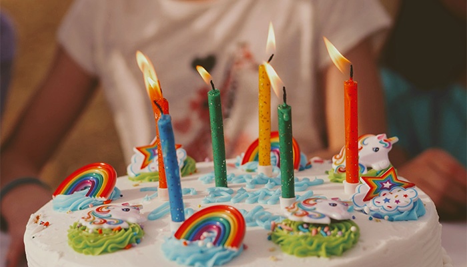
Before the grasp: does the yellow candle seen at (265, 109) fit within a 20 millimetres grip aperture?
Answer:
yes
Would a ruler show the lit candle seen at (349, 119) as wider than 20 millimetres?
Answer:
no
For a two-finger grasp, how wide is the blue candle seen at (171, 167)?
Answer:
7 millimetres
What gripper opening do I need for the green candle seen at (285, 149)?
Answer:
7 millimetres
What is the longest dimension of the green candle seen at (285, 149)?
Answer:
64 millimetres
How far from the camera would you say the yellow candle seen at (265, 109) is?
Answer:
683 millimetres
